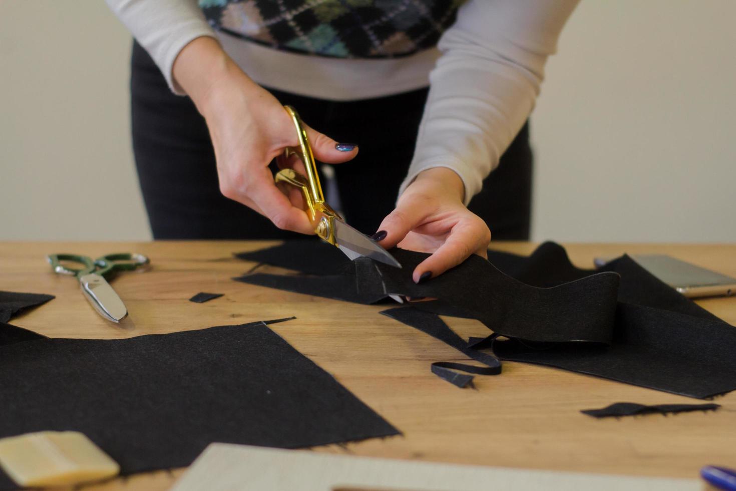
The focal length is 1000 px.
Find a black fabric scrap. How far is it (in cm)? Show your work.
Position in the image: (319, 285)
Endpoints: (233, 278), (387, 296)
Size in pixels = √((387 - 233)² + (296 - 278)²) = 155 px
Physical size ≈ 14.0 cm
Depth = focal length × physical size / size in pixels = 1000 × 14.0 / 155 = 90.3 cm
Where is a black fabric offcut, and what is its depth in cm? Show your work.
Position in the image: (448, 339)
Endpoints: (389, 308), (486, 375)
Size in pixels = √((486 - 389)² + (375 - 308)²) = 118 px
Physical size ≈ 9.0 cm
Depth = focal length × physical size / size in pixels = 1000 × 9.0 / 118 = 76.3 cm
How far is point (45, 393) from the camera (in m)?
0.645
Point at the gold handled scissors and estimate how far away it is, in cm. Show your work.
Position in the image: (319, 205)
Endpoints: (285, 106), (397, 266)
Size in pixels = √((397 - 285)² + (266 - 106)²) = 195 px
Physical size ≈ 15.9 cm
Depth = focal length × physical size / size in pixels = 1000 × 15.9 / 195 = 81.5 cm
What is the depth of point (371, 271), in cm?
72.9
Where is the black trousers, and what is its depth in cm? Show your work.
Position in the image: (357, 178)
Endpoints: (133, 152), (530, 178)
Size in pixels = √((530 - 133)² + (178 - 152)²) = 398 px
Physical size ≈ 45.5 cm
Depth = focal length × physical size / size in pixels = 1000 × 45.5 / 398 = 114.3 cm
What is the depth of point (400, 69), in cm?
110.9
